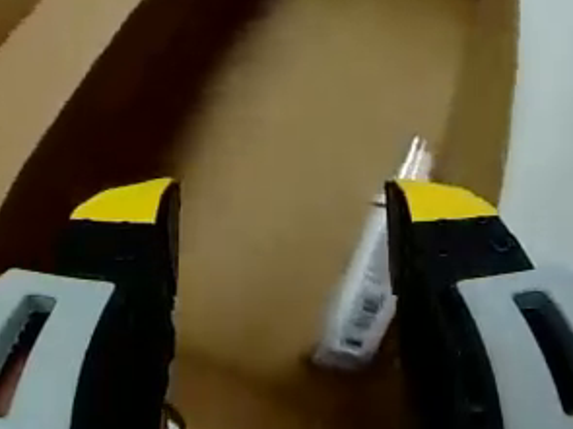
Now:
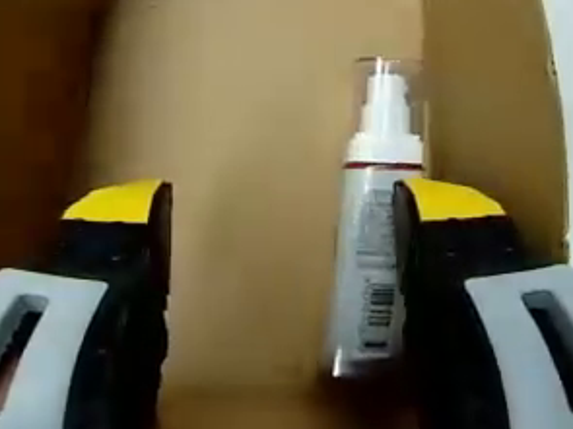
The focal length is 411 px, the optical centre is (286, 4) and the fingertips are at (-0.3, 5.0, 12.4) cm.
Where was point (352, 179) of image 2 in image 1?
[375, 215]
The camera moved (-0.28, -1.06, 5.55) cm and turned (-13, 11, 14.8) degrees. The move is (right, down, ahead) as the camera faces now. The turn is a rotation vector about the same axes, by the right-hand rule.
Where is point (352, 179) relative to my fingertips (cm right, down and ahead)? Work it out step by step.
In image 1: (375, 215)
Lens distortion: too large to triangulate
Depth by eye ≈ 13.4 cm
Right of the camera ≈ 2.3 cm
Down from the camera ≈ 6.2 cm
From the fingertips = (right, down, depth) - fingertips = (2.3, 6.2, 13.4) - (-0.3, 5.0, 12.4) = (2.6, 1.2, 1.0) cm
Between the fingers? maybe
